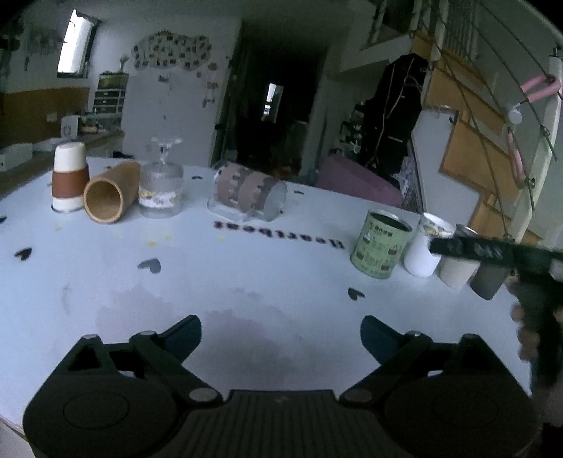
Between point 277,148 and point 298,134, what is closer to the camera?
point 298,134

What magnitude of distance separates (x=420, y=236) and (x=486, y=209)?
468 millimetres

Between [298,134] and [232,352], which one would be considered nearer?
[232,352]

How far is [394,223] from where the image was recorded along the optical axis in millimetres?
370

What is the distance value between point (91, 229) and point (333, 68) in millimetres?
2671

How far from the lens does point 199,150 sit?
8.530ft

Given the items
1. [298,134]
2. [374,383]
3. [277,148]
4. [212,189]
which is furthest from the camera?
[277,148]

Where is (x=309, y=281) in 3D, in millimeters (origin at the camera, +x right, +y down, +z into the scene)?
(36, 30, 326)

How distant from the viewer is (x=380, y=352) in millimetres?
115

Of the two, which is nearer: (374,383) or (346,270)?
(374,383)

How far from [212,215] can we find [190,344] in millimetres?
327

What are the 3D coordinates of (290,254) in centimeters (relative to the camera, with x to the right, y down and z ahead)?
(1.4, -0.3, 37.2)

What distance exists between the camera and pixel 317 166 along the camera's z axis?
2739 millimetres

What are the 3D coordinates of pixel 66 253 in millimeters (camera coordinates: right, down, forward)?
(-263, -5, 245)

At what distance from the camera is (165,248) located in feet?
1.01

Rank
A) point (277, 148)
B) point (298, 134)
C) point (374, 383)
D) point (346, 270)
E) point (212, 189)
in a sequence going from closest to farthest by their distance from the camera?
point (374, 383) < point (346, 270) < point (212, 189) < point (298, 134) < point (277, 148)

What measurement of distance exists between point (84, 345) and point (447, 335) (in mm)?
369

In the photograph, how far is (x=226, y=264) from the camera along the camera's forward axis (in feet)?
1.03

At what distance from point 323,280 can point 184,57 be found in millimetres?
2905

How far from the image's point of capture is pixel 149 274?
0.26 metres

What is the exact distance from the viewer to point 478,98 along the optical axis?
78.1 centimetres

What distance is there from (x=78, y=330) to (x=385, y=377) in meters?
0.23

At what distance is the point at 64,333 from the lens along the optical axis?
16.3 centimetres
